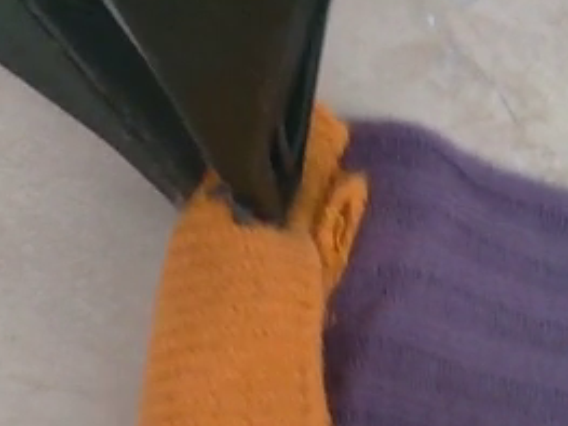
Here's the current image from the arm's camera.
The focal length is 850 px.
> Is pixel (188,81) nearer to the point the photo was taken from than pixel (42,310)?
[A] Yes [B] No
[A] Yes
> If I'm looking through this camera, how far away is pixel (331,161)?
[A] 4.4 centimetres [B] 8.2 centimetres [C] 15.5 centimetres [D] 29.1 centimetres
[C] 15.5 centimetres
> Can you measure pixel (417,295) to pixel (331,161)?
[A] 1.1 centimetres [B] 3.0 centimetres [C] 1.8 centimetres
[B] 3.0 centimetres
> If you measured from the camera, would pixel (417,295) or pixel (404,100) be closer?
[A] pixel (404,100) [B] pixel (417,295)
[B] pixel (417,295)
